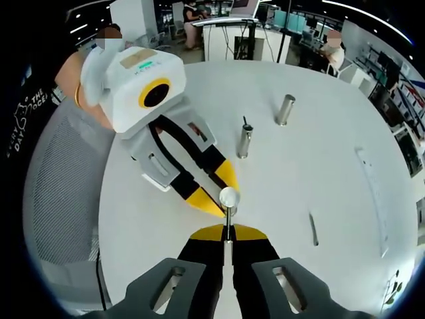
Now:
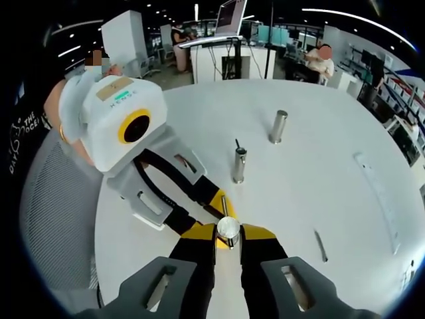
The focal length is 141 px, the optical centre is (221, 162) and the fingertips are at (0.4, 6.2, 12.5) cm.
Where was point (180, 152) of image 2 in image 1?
[193, 121]
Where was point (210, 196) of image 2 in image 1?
[216, 165]
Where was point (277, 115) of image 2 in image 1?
[285, 99]
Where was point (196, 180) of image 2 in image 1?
[205, 148]
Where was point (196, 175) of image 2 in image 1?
[206, 143]
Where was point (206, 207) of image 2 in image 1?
[211, 176]
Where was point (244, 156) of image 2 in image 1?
[250, 132]
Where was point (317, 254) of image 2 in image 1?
[309, 237]
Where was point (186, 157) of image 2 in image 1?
[199, 126]
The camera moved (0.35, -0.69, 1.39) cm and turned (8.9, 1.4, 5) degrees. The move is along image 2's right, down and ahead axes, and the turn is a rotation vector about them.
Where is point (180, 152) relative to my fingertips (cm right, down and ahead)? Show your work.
Same point in image 1: (193, 121)
Lens distortion: small
Without the rotation = (193, 121) rotated by (-8.9, -1.4, -5) degrees = (188, 146)
Shift in x = 188 - 180 = 8 px, too small to triangulate
Estimated depth ≈ 13.4 cm
Right of the camera = (x - centre x) × depth / focal length = (180 - 221) × 13.4 / 141 = -3.9 cm
Down from the camera = (y - centre y) × depth / focal length = (152 - 162) × 13.4 / 141 = -1.0 cm
Offset = (right, down, depth) - fingertips = (-3.9, -1.0, 13.4) - (0.4, 6.2, 12.5) = (-4.3, -7.2, 0.9) cm
Between the fingers? no
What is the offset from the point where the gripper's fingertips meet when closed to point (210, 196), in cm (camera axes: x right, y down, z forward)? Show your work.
Same point in image 1: (216, 165)
Lens distortion: small
Without the rotation = (216, 165) rotated by (-8.9, -1.4, -5) degrees = (214, 188)
Shift in y = 188 - 196 = -8 px, too small to triangulate
Estimated depth ≈ 13.1 cm
Right of the camera = (x - centre x) × depth / focal length = (210 - 221) × 13.1 / 141 = -1.0 cm
Down from the camera = (y - centre y) × depth / focal length = (196 - 162) × 13.1 / 141 = 3.2 cm
Offset = (right, down, depth) - fingertips = (-1.0, 3.2, 13.1) - (0.4, 6.2, 12.5) = (-1.4, -3.0, 0.6) cm
Between the fingers? no
